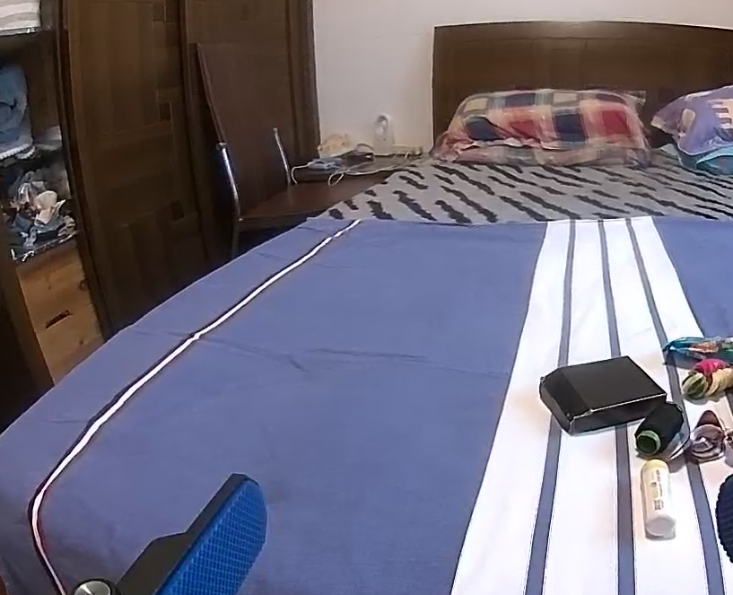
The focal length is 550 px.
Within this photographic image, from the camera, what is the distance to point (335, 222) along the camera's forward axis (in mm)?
1152

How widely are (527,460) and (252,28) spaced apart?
199.6 centimetres

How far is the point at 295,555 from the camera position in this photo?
1.111ft

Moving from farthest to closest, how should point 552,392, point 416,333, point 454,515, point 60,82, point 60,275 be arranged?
point 60,275, point 60,82, point 416,333, point 552,392, point 454,515

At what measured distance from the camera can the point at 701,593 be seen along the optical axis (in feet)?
0.773

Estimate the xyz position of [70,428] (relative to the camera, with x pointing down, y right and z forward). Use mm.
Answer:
(129, -321, 516)

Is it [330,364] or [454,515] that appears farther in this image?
[330,364]

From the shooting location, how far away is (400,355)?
58.0 cm

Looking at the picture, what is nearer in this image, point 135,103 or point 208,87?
point 135,103

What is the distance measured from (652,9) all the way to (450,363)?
6.059 feet

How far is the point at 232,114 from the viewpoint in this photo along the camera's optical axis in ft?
5.776

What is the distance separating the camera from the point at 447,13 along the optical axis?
1979 millimetres

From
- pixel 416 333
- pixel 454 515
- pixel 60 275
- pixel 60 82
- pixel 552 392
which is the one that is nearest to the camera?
pixel 454 515

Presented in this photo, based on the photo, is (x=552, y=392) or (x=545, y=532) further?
(x=552, y=392)

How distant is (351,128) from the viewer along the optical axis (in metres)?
2.314

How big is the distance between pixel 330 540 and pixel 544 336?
1.107 ft

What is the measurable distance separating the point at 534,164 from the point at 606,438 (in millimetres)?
1348

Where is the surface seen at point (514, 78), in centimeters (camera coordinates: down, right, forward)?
(-81.9, 51.5, 188.9)

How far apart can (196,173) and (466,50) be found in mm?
1078

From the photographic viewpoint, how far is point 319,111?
235.0 centimetres

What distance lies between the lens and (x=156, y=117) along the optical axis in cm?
156.0

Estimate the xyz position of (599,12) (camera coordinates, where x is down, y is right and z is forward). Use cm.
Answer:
(-108.9, 80.9, 174.2)

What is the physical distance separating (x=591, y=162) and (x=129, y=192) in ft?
4.497
